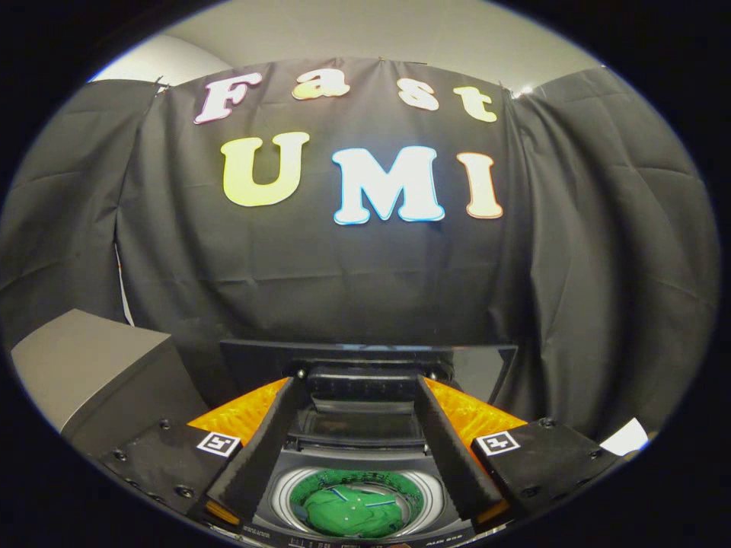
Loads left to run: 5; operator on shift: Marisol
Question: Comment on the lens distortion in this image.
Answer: Strong fisheye distortion with dark corners.

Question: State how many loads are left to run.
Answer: 5 loads

Question: I'm trying to figure out if the small top-loading washing machine at (354, 456) or the spot at (528, 219) is closer to the camera. Which?
Answer: the small top-loading washing machine at (354, 456)

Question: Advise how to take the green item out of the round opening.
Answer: Grip it gently and lift it straight up so it doesn't catch on the rim.

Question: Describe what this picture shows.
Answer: A fisheye view shows a two-fingered gripper above an open machine with something green in its round opening, in front of black curtains with colourful letters on them.

Question: Please report the distance between the lens and the spot at (252, 135). (in inches) A rough figure will do. Say it as you would aloud.
Answer: twenty-nine inches

